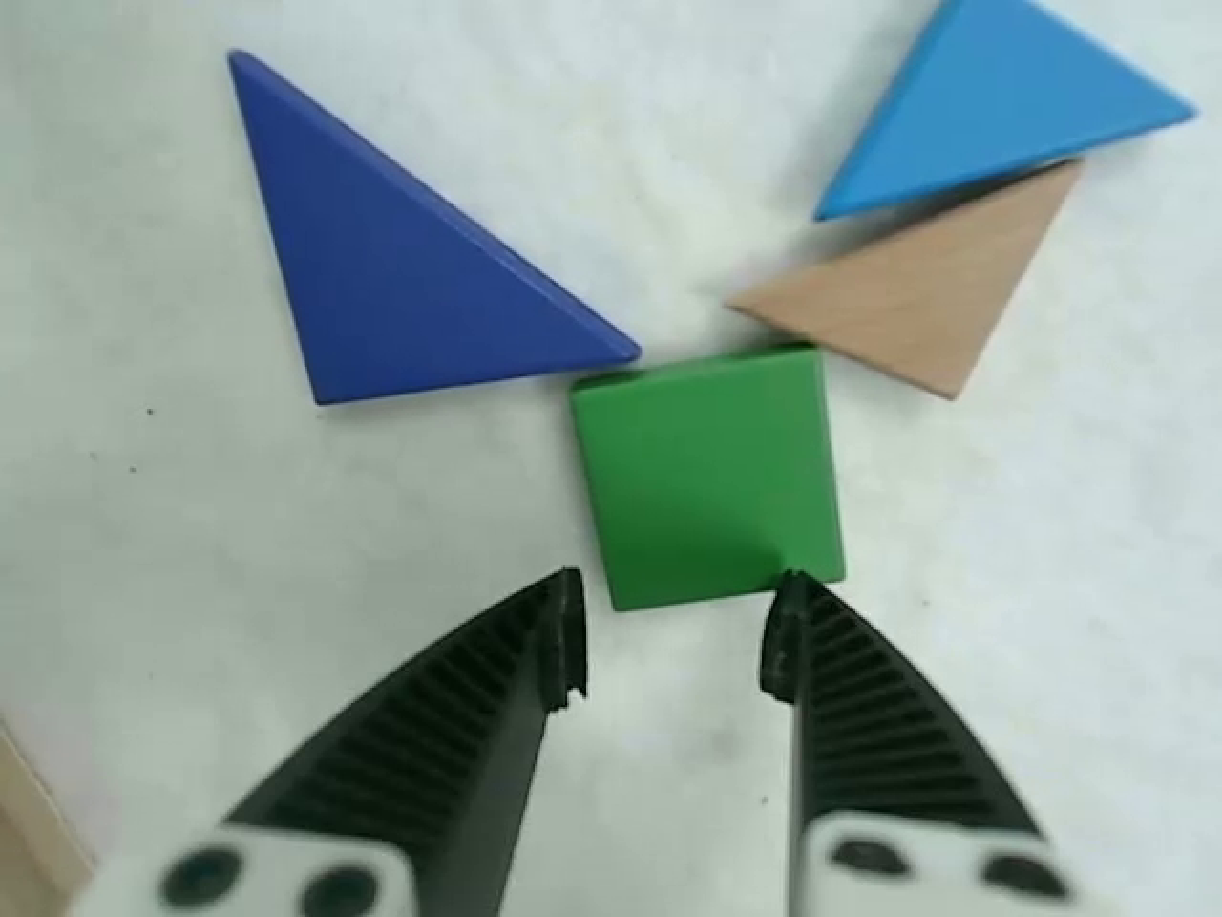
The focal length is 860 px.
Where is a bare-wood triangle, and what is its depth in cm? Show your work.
Pixel: (927, 287)
Edge pixels: (903, 228), (965, 385)
Span in the image = sqrt((965 - 903)^2 + (385 - 228)^2) = 169 px
Real span: about 2.2 cm
Depth = focal length * real span / span in the image = 860 * 2.2 / 169 = 11.2 cm
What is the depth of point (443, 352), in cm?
12.0
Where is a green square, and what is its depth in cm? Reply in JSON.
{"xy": [705, 474], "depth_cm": 12.2}
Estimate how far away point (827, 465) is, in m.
0.12
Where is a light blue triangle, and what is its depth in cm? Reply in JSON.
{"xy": [991, 96], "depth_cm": 10.3}
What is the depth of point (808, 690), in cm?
10.2
